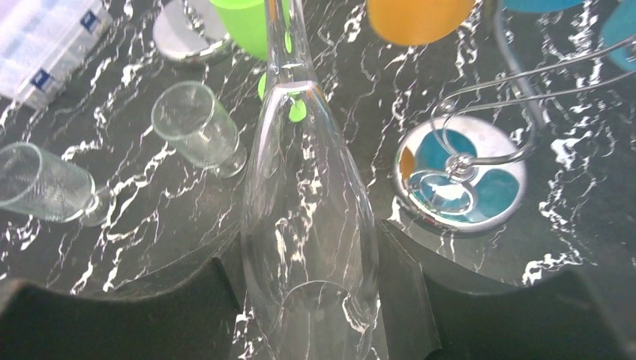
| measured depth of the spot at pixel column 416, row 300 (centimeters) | 8.2 |
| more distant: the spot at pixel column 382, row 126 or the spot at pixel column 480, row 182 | spot at pixel column 382, row 126 |
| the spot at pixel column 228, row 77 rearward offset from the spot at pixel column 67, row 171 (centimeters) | 12.5 |
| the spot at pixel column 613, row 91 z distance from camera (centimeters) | 39.2 |
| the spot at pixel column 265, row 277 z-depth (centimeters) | 11.4 |
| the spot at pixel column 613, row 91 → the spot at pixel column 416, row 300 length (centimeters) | 47.7 |
